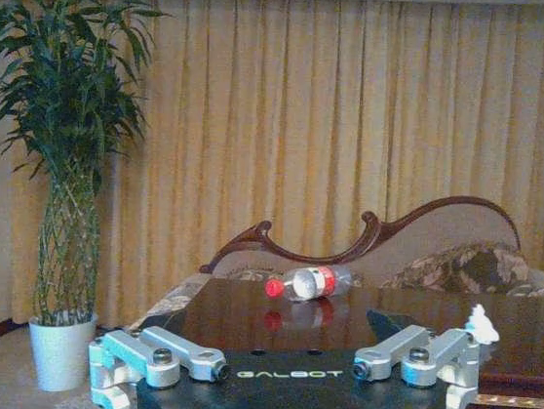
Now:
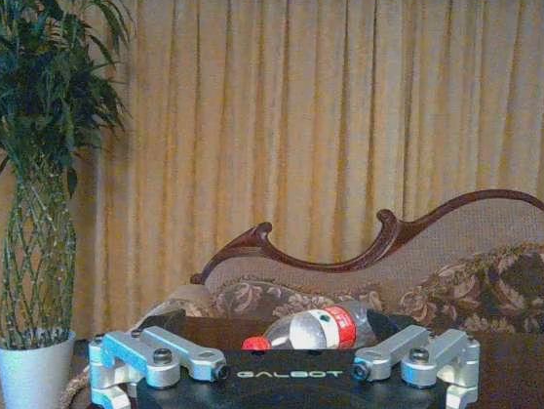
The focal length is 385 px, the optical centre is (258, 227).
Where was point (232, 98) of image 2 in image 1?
[237, 111]
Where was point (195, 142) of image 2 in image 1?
[203, 149]
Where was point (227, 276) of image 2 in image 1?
[233, 266]
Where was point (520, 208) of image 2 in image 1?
[482, 212]
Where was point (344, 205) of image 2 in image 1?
[334, 208]
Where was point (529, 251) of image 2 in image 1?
[486, 247]
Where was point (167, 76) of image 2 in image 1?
[179, 90]
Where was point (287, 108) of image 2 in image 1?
[285, 121]
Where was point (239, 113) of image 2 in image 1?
[243, 125]
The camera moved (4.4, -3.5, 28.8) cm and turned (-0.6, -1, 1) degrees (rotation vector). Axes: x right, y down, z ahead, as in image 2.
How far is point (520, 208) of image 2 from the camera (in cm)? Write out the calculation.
Match in image 1: (482, 212)
Lens distortion: small
Corrected for the turn = (482, 212) rotated by (0.6, 1, -1) degrees = (491, 204)
Shift in x = 491 - 520 = -29 px
Pixels from centre = 491 - 258 = 233 px
Depth = (focal length · move right - pixels from centre · move ahead) / shift = (385 · 4.4 - 233 · 28.8) / (-29) = (1694 - 6710.4) / (-29) = -5016.4 / (-29) = 173.0 cm
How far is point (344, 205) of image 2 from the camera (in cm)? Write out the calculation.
Match in image 1: (334, 208)
Lens distortion: small
Corrected for the turn = (334, 208) rotated by (0.6, 1, -1) degrees = (341, 202)
Shift in x = 341 - 344 = -3 px, too small to triangulate
Depth by eye ≈ 227.3 cm
